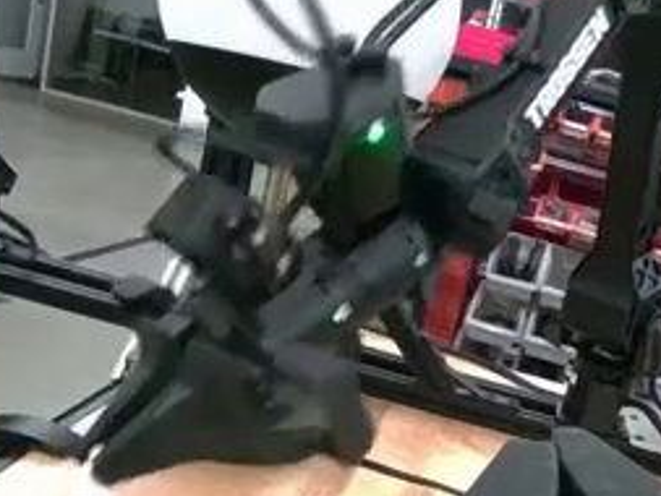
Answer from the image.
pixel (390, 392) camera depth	73.3 cm
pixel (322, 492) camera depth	55.3 cm
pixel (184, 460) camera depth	39.6 cm
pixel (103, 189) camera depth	406.6 cm
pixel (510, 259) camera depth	226.1 cm
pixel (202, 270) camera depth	40.3 cm
